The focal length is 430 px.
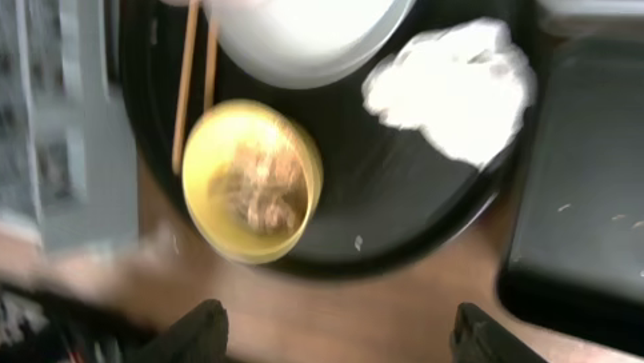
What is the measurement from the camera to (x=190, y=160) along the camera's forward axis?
1.191ft

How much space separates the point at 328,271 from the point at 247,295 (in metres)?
0.10

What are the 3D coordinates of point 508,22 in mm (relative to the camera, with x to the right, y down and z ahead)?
(126, -108, 283)

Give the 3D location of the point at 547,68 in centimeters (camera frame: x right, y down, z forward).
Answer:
(14.9, -7.4, 27.7)

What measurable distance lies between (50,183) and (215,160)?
144mm

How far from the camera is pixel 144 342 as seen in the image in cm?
49.8

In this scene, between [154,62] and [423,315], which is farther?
[154,62]

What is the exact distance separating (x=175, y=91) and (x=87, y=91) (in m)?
0.07

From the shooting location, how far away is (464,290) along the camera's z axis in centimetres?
33.7

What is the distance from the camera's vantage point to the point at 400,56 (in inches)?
11.81

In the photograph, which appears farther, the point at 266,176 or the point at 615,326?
the point at 266,176

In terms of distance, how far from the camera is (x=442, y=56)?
0.906ft

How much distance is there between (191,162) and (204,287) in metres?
0.15

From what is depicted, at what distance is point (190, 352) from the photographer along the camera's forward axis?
0.252 feet

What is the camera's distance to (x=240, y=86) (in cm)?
38.1

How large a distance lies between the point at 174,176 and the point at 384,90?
0.757ft

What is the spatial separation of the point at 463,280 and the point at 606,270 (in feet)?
0.32

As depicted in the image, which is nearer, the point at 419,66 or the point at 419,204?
the point at 419,66

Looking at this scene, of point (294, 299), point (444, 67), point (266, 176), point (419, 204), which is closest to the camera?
point (444, 67)

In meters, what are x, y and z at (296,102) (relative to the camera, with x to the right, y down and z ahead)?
(-0.021, -0.067, 0.362)

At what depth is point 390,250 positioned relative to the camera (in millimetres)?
351

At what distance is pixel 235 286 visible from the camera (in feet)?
1.42

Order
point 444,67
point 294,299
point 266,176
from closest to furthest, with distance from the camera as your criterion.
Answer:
point 444,67 < point 266,176 < point 294,299
